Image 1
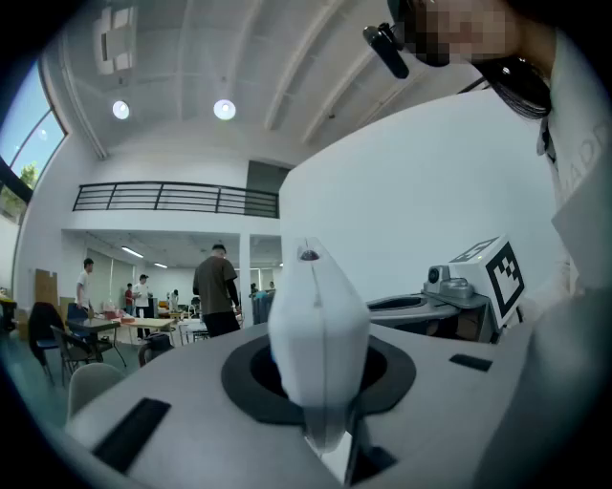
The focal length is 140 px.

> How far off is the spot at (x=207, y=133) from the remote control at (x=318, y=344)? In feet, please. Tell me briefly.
Approximately 18.6 feet.
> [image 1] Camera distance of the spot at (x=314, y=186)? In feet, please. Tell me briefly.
Approximately 7.3 feet.
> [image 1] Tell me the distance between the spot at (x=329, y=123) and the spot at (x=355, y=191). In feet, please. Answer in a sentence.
It comes to 14.8 feet.
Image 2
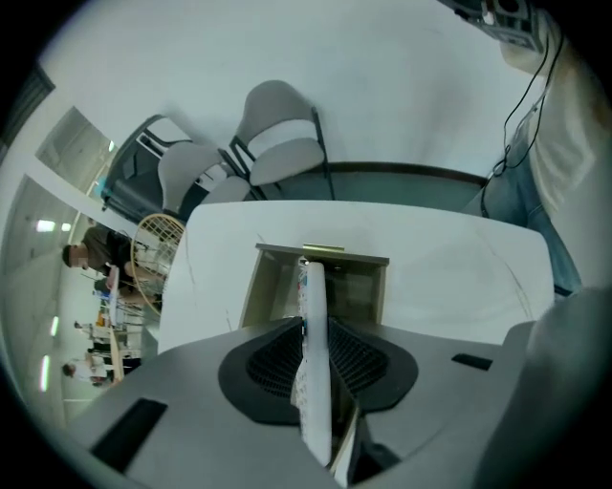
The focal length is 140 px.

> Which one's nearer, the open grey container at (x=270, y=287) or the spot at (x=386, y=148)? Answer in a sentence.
The open grey container at (x=270, y=287) is in front.
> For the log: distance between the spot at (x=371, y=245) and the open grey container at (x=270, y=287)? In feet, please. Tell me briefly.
Around 0.4 feet.
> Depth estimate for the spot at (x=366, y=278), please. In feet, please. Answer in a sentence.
That's 0.5 feet.
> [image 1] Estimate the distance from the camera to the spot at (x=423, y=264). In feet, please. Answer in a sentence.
That's 3.0 feet.
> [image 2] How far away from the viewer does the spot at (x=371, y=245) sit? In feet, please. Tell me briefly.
Roughly 0.5 feet.
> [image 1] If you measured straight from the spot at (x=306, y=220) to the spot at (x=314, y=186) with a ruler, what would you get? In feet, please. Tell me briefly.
Somewhere around 1.9 feet.
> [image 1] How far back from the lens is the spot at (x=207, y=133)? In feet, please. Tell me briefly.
About 10.5 feet from the camera.
